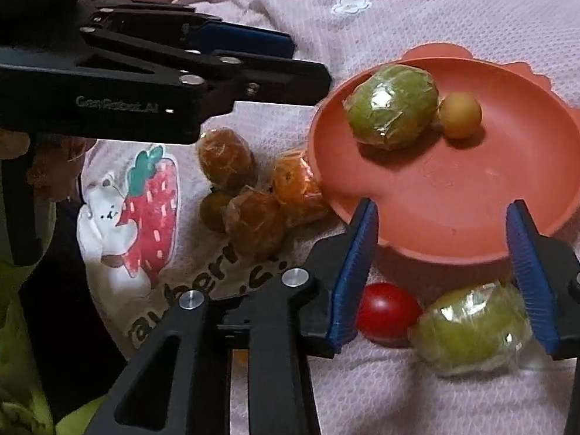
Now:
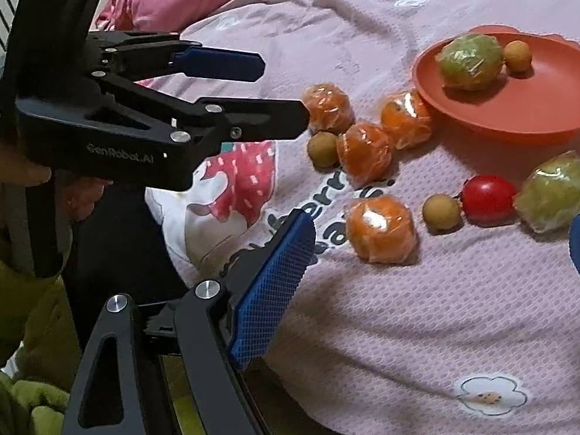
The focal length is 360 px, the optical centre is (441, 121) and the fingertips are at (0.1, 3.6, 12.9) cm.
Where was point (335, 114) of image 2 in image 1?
[227, 172]
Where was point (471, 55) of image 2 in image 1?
[386, 104]
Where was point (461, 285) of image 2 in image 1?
[340, 414]
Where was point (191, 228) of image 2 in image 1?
[103, 282]
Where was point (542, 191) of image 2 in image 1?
[442, 337]
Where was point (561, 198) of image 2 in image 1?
[465, 354]
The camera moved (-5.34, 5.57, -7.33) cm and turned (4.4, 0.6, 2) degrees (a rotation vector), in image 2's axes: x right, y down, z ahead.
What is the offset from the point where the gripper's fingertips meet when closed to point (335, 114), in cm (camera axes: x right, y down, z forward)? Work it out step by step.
In image 1: (227, 172)
Lens distortion: too large to triangulate
Depth by eye ~ 26.3 cm
Right of the camera ~ -7.9 cm
Down from the camera ~ -0.5 cm
From the fingertips = (right, down, depth) - fingertips = (-7.9, -0.5, 26.3) - (0.1, 3.6, 12.9) = (-8.0, -4.1, 13.4) cm
Between the fingers? no
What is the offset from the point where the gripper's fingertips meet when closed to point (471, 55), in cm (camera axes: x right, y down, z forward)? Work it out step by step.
In image 1: (386, 104)
Lens distortion: small
Corrected for the turn = (386, 104) rotated by (-4.4, -0.6, -2) degrees = (382, 134)
Shift in x = 382 - 471 = -89 px
Pixels from centre = 382 - 441 = -59 px
Depth = (focal length * move right - pixels from centre * move ahead) / shift = (360 * (-5.34) - (-59) * (-7.33)) / (-89) = (-1922.4 - 432.47) / (-89) = -2354.87 / (-89) = 26.5 cm
Right of the camera = (x - centre x) * depth / focal length = (471 - 441) * 26.5 / 360 = 2.2 cm
Down from the camera = (y - centre y) * depth / focal length = (55 - 121) * 26.5 / 360 = -4.9 cm
From the fingertips = (right, down, depth) - fingertips = (2.2, -4.9, 26.5) - (0.1, 3.6, 12.9) = (2.1, -8.5, 13.6) cm
Between the fingers? no
